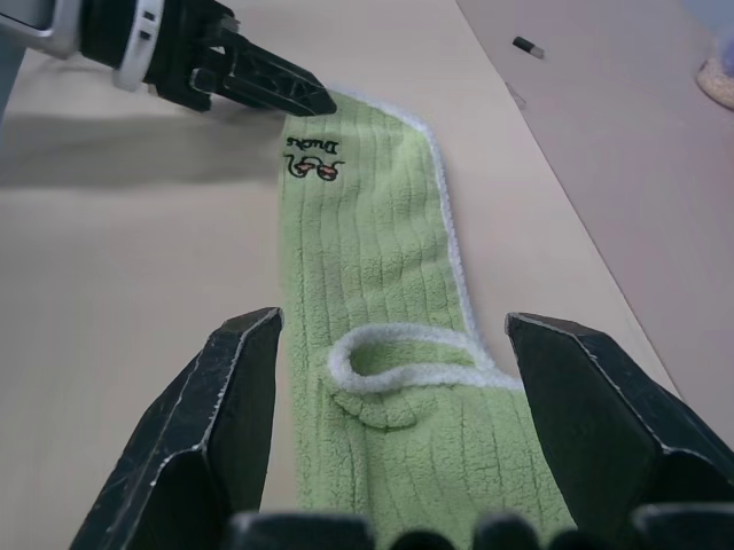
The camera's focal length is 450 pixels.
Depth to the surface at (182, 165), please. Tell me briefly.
It's 28.0 cm away.

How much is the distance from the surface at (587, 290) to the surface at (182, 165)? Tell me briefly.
About 26.5 cm, straight-line.

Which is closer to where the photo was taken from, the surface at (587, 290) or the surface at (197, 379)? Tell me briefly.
The surface at (197, 379) is the nearer one.

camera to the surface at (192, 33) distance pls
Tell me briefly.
The surface at (192, 33) sits about 25.1 cm away.

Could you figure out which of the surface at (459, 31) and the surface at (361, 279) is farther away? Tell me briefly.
The surface at (459, 31) is deeper.

